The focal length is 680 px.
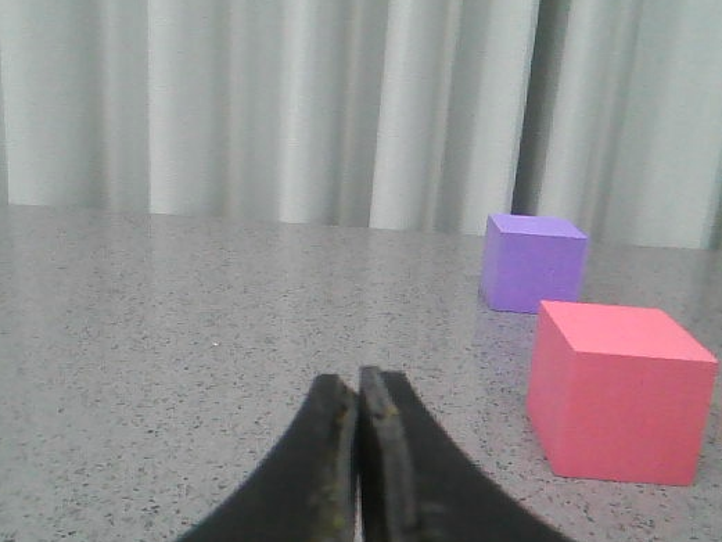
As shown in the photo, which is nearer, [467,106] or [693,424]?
[693,424]

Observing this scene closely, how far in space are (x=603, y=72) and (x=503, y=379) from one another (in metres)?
0.431

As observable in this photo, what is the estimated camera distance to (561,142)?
2.290 ft

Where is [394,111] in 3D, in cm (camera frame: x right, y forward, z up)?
(3.3, 67.6, 15.9)

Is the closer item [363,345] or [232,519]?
[232,519]

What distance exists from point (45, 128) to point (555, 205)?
52.8 cm

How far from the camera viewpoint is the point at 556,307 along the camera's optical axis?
13.05 inches

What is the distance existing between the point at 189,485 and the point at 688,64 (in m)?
0.638

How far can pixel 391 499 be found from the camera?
0.087m

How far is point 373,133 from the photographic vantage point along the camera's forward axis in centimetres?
70.3

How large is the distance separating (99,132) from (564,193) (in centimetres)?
49.3

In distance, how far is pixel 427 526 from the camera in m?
0.071

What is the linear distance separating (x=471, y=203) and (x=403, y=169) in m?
0.084

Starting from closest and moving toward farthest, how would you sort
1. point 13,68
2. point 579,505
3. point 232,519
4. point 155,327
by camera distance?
point 232,519 → point 579,505 → point 155,327 → point 13,68

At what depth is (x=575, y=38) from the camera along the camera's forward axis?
2.187ft

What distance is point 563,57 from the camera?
0.678m

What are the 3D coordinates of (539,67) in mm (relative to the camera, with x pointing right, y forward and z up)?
(183, 697, 208)

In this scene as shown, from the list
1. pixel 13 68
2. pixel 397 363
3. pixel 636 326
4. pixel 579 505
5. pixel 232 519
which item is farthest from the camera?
pixel 13 68

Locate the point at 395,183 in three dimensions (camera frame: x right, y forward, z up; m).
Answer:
(0.036, 0.699, 0.090)

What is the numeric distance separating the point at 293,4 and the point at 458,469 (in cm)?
63.3

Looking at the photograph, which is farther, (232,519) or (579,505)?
(579,505)

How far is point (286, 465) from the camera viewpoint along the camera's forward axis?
8.7 centimetres

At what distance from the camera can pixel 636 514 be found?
10.95 inches
